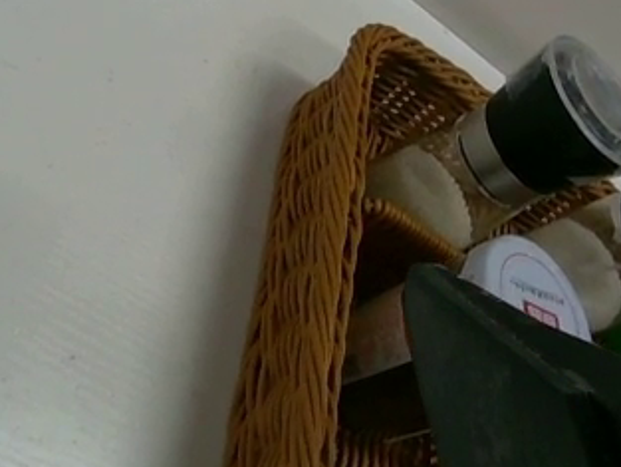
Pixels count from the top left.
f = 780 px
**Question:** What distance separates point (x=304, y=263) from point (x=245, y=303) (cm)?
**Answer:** 3.8 centimetres

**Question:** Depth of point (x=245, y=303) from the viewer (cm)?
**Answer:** 34.5 centimetres

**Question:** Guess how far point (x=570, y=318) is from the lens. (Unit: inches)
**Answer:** 12.3 inches

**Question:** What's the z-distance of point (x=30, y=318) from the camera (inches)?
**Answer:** 10.8 inches

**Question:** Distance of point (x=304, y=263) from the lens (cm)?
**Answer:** 32.5 centimetres

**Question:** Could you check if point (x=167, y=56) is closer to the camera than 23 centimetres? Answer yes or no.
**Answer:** No

